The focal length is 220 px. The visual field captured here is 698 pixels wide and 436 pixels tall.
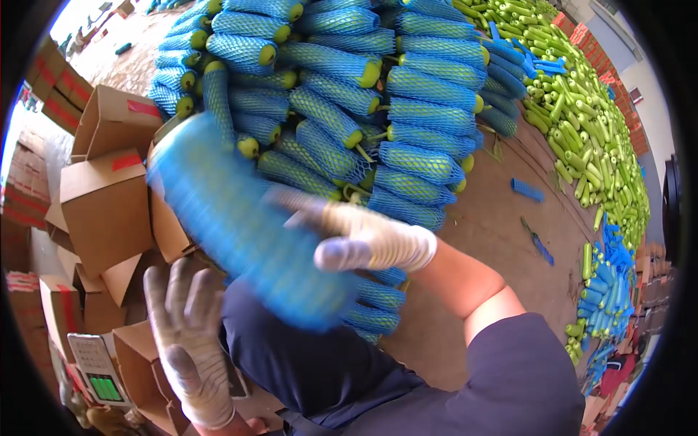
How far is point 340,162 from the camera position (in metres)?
0.532

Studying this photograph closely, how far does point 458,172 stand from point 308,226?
17.13 inches

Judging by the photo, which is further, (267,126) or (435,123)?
(267,126)

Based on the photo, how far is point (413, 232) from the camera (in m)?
0.225

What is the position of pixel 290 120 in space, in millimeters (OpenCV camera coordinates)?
(-144, -264, 604)

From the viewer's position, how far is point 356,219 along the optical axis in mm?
204

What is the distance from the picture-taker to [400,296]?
0.560m

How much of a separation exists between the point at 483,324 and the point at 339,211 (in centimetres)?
21.3

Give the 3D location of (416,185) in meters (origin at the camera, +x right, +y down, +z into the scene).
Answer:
(0.192, -0.064, 0.537)

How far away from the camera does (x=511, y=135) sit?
2.375 ft

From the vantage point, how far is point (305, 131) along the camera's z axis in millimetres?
553

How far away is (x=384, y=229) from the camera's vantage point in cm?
20.5

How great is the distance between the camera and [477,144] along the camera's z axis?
495mm

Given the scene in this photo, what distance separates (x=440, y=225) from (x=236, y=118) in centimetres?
64.3

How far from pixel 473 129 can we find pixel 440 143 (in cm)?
10.7

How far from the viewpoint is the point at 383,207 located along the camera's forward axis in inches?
22.31

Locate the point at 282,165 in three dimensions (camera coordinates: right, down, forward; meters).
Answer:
(-0.161, -0.128, 0.605)

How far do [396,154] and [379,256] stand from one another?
38.8 centimetres

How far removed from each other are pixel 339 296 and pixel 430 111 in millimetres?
482
